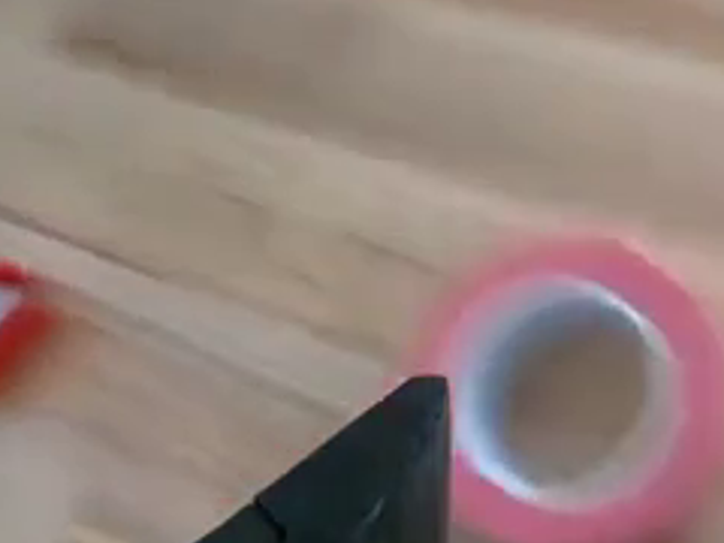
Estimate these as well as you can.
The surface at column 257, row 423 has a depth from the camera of 232 mm.
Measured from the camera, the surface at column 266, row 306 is 240 mm away.
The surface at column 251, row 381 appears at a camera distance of 235 mm.
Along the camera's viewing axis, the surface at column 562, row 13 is 232 mm out.
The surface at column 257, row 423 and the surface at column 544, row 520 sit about 80 mm from each other.
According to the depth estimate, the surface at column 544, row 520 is 176 mm from the camera.
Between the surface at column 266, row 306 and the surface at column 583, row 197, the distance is 80 mm.
